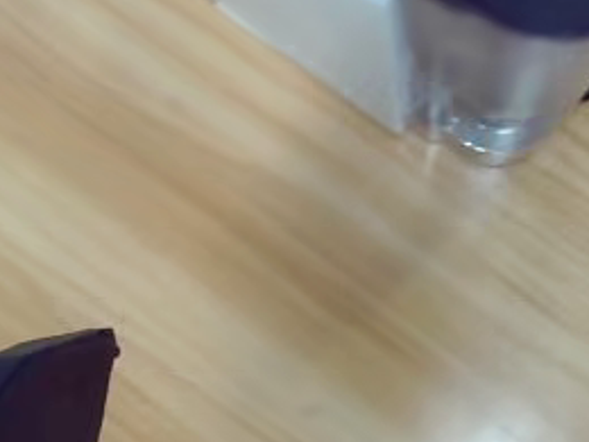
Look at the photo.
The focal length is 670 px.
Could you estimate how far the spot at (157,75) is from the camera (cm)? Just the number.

41.2

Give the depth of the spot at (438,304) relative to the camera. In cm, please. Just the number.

36.2

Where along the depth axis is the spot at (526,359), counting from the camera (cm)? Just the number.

34.8

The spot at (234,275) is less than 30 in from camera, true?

yes

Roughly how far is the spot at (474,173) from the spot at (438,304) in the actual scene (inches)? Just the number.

2.9

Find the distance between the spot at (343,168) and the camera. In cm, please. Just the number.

38.5

